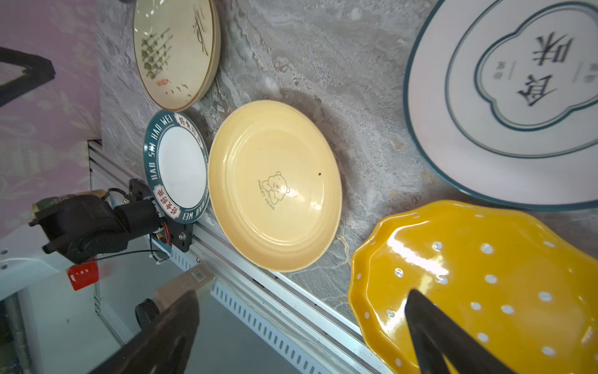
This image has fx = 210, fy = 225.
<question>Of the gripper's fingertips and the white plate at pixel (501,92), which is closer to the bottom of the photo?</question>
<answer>the gripper's fingertips</answer>
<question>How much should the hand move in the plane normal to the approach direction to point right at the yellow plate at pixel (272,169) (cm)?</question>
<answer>3.4 centimeters left and 2.5 centimeters down</answer>
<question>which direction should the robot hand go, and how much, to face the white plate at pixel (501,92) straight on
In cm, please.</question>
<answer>15.9 centimeters right and 7.2 centimeters up</answer>
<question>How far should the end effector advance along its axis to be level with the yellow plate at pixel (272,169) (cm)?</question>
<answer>19.8 centimeters</answer>
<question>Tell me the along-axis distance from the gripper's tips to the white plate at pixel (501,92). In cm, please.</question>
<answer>11.3 centimeters</answer>
